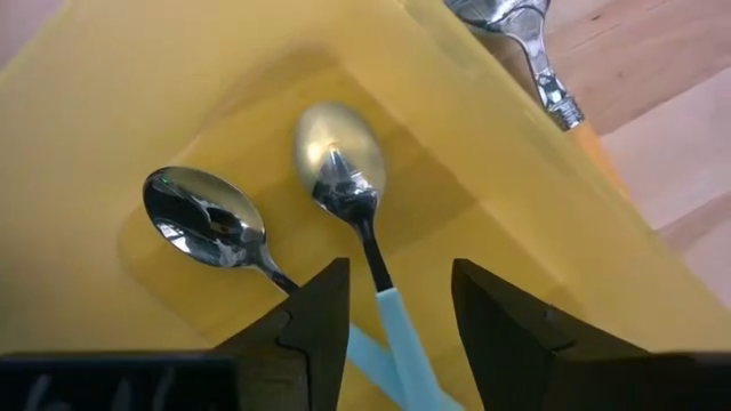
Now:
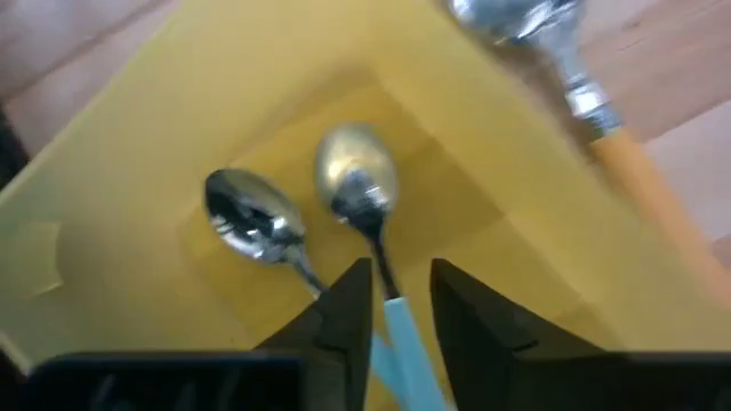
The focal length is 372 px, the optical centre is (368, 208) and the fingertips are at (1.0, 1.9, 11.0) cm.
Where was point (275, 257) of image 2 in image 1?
[234, 260]
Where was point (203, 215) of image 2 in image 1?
[145, 217]
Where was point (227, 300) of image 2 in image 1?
[177, 306]
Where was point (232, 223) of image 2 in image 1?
[182, 227]
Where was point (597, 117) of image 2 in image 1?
[562, 110]
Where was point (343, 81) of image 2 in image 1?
[301, 61]
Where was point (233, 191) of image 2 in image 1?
[180, 191]
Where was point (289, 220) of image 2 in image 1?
[247, 219]
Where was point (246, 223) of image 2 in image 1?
[198, 226]
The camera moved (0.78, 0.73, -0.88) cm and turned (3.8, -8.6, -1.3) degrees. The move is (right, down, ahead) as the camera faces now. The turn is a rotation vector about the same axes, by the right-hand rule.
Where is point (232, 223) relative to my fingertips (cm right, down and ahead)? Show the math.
Match in image 1: (182, 227)
Lens distortion: small
With the camera's turn undone = (182, 227) rotated by (-3.8, 8.6, 1.3) degrees = (246, 247)
Disparity in y = 247 − 223 = 24 px
Pixels from centre = 247 − 208 = 39 px
Depth = (focal length × move down − pixels from centre × move ahead) / disparity = (372 × 0.73 − 39 × (-0.88)) / 24 = (271.56 − (-34.32)) / 24 = 305.88 / 24 = 12.7 cm
Right of the camera = (x − centre x) × depth / focal length = (232 − 368) × 12.7 / 372 = -4.6 cm
Down from the camera = (y − centre y) × depth / focal length = (223 − 208) × 12.7 / 372 = 0.5 cm
Offset = (right, down, depth) − fingertips = (-4.6, 0.5, 12.7) − (1.0, 1.9, 11.0) = (-5.6, -1.4, 1.7) cm
If I closed now, would that point be between the fingertips? no
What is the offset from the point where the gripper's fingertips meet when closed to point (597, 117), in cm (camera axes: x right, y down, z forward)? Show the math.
Match in image 1: (562, 110)
Lens distortion: small
With the camera's turn undone = (562, 110) rotated by (-3.8, 8.6, 1.3) degrees = (638, 133)
Disparity in x = 638 − 597 = 41 px
Pixels from centre = 638 − 368 = 270 px
Depth = (focal length × move right − pixels from centre × move ahead) / disparity = (372 × 0.78 − 270 × (-0.88)) / 41 = (290.16 − (-237.6)) / 41 = 527.76 / 41 = 12.9 cm
Right of the camera ≈ 8.1 cm
Down from the camera ≈ -3.2 cm
Offset = (right, down, depth) − fingertips = (8.1, -3.2, 12.9) − (1.0, 1.9, 11.0) = (7.1, -5.1, 1.9) cm
If I closed now, would that point be between the fingertips? no
